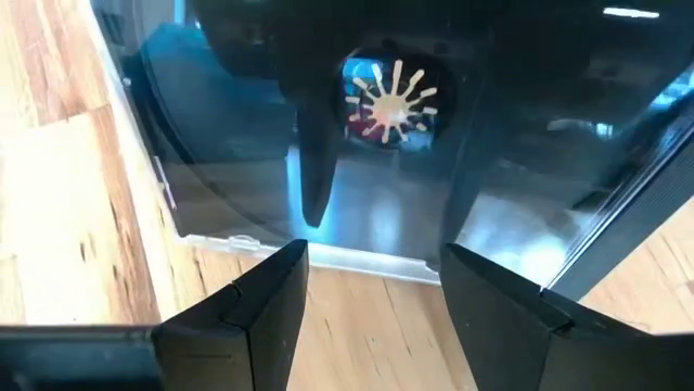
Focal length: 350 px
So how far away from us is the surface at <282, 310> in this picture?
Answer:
0.078 metres
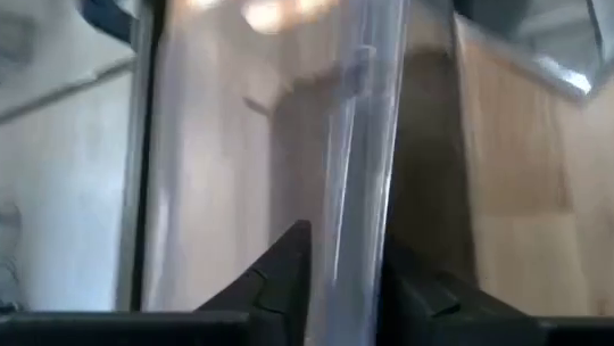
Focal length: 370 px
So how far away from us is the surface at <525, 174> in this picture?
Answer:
0.162 metres
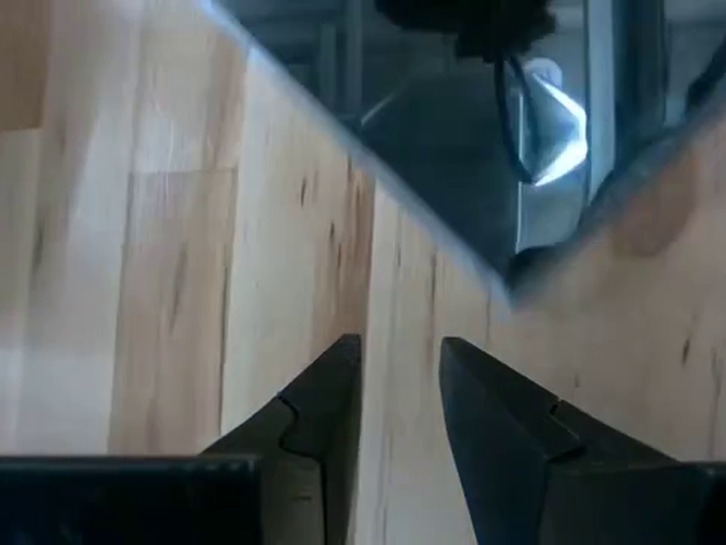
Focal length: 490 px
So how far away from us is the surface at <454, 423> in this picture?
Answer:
0.092 metres
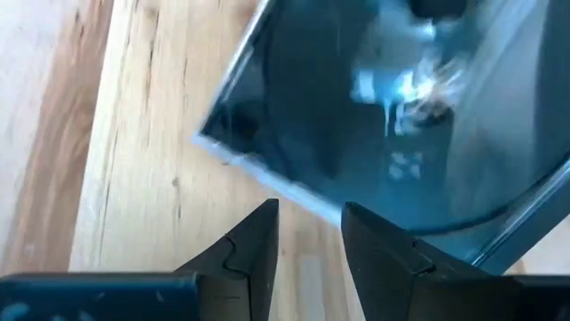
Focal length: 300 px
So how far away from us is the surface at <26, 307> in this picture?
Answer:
0.035 metres
